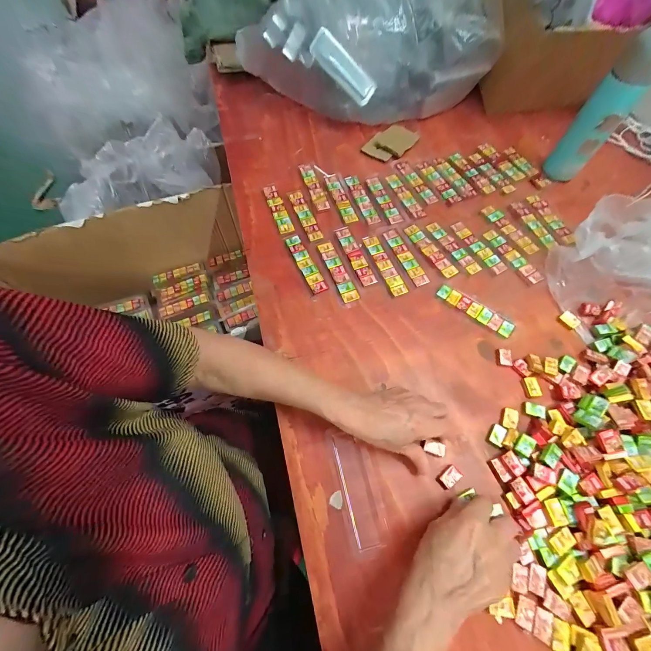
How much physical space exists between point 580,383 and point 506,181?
0.402 meters

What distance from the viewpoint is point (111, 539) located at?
7.56 inches

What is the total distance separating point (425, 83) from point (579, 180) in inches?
14.36

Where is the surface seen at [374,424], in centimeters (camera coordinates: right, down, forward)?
(5.4, 10.8, 32.7)

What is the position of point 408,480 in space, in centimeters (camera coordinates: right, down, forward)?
(10.0, 18.8, 36.1)

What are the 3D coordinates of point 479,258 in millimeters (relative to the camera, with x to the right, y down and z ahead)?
(257, -112, 498)

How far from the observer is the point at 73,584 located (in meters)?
0.175

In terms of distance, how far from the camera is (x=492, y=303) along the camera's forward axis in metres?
0.465

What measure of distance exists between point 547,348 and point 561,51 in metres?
0.589

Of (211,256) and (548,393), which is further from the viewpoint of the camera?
(211,256)

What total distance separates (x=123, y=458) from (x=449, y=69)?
80.7cm

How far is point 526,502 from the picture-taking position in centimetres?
33.9

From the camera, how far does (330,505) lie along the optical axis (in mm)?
346

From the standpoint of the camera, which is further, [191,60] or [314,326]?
[191,60]

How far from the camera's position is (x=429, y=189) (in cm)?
56.5

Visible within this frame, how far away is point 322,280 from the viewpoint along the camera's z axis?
473 millimetres

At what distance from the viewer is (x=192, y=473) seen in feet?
0.923

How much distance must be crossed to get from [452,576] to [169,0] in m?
1.988

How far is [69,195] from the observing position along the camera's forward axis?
0.873 meters

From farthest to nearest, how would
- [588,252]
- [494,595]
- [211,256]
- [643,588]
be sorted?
[211,256] > [588,252] > [643,588] > [494,595]

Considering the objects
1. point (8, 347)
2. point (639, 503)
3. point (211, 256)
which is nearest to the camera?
point (8, 347)

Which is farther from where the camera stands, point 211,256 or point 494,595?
point 211,256

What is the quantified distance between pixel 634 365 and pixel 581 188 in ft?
1.250
